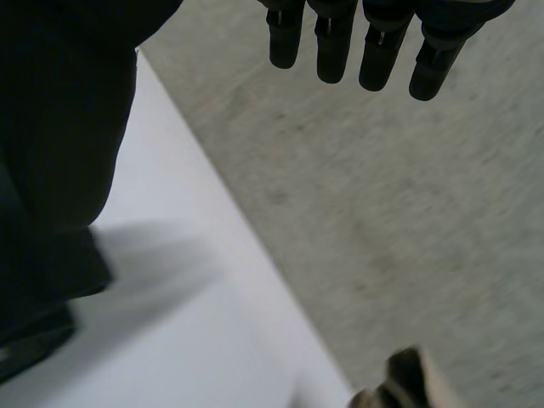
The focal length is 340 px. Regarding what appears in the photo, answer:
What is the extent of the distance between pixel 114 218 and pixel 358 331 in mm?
434

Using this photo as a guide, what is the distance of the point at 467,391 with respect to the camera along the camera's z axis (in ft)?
1.683

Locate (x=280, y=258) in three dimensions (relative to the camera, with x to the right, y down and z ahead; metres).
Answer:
(0.021, 0.100, 0.582)

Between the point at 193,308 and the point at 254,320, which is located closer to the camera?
the point at 193,308

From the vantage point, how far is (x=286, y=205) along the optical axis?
576mm

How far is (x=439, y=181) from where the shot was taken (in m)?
0.512

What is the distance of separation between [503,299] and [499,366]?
0.338 feet

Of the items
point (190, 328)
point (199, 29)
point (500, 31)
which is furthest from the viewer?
point (199, 29)

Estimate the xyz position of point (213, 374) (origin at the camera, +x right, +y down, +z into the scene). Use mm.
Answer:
(-48, 150, 288)

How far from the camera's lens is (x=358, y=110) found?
1.770 ft

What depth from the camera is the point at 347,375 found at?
56.0cm

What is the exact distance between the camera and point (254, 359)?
0.358 meters

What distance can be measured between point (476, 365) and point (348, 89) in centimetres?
47.4

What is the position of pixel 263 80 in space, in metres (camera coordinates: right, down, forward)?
(-0.009, -0.209, 0.578)

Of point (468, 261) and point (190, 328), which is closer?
point (190, 328)

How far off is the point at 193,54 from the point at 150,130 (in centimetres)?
23.0

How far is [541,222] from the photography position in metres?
0.479

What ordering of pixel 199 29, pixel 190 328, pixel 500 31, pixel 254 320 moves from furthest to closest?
pixel 199 29 → pixel 500 31 → pixel 254 320 → pixel 190 328

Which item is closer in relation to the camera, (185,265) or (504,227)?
(185,265)

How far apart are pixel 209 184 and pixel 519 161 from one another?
0.467m

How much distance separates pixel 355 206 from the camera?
0.546 metres

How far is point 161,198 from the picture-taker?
1.248 feet
